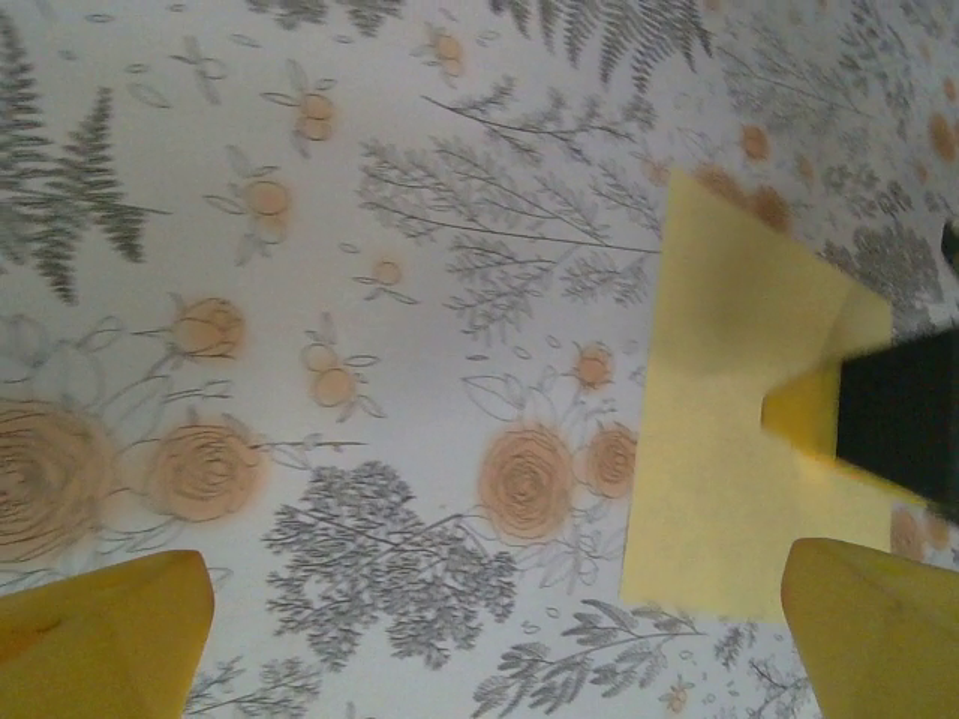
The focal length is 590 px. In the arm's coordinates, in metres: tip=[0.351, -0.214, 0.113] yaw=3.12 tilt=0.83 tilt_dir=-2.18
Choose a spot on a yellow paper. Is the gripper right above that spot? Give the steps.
Yellow paper: at (754, 310)
Spot straight below the gripper: (329, 534)
Offset right in the image ≈ 0.207 m
Offset up in the image ≈ 0.096 m
Image right, in the arm's axes = (cos(yaw), sin(yaw)) = (cos(3.12), sin(3.12)) = (-1.000, 0.022)
Image up, in the arm's axes = (-sin(yaw), cos(yaw)) = (-0.022, -1.000)
Move = offset right × image right + offset up × image up = 0.207 × (-1.000, 0.022) + 0.096 × (-0.022, -1.000) = (-0.209, -0.091) m
New position = tip + move = (0.351, -0.214) + (-0.209, -0.091) = (0.142, -0.305) m
Length of the move = √((-0.209)² + (-0.091)²) = 0.228 m
Lined up (within 0.02 m)? 0.228 ≥ 0.02, so no
